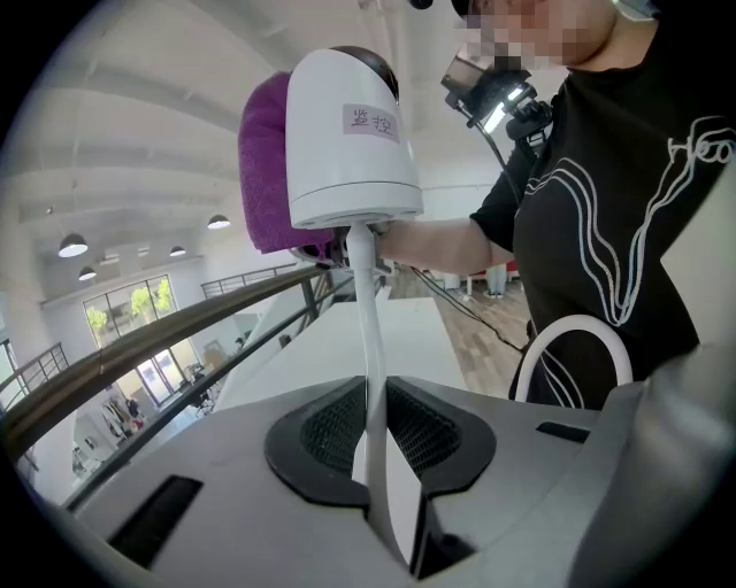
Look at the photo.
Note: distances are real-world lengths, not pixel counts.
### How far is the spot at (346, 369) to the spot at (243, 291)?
0.533 meters

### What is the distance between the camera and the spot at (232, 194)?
4.137 meters

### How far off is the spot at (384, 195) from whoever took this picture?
0.079 meters

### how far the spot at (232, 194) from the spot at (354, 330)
6.320 meters

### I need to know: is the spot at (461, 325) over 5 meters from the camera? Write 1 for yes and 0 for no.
0

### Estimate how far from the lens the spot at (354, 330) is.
0.804 meters

